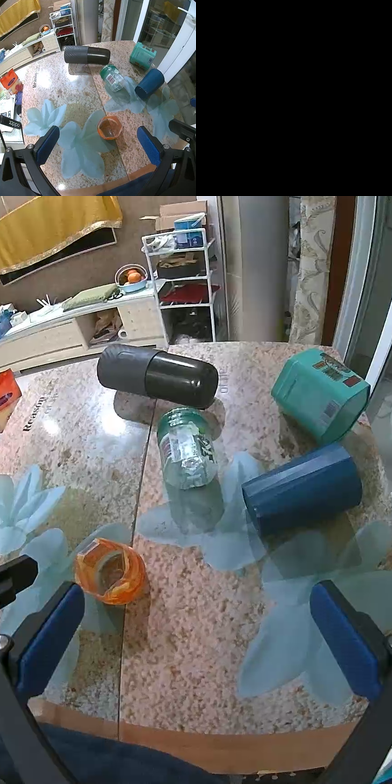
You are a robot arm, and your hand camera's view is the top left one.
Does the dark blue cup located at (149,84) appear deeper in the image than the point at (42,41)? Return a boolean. false
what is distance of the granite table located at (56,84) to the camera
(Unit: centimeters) 33.5cm
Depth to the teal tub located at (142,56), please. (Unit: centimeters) 30.7cm
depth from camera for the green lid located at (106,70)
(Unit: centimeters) 28.8cm
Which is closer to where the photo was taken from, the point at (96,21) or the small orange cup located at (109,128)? the small orange cup located at (109,128)
